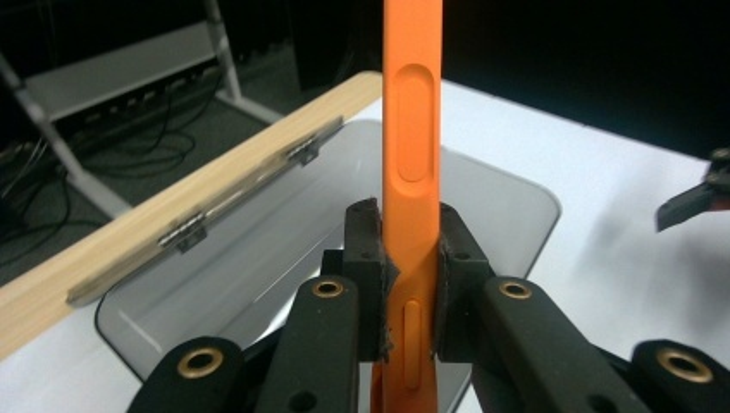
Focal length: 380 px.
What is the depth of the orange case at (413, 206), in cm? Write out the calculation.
Real span ~ 1.3 cm
Endpoints: (382, 206), (439, 207)
Apparent span = sqrt((439 - 382)**2 + (207 - 206)**2) = 57 px
Depth = focal length * real span / apparent span = 380 * 1.3 / 57 = 8.7 cm
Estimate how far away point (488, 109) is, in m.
0.510
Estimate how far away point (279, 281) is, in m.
0.312
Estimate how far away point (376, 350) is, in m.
0.081
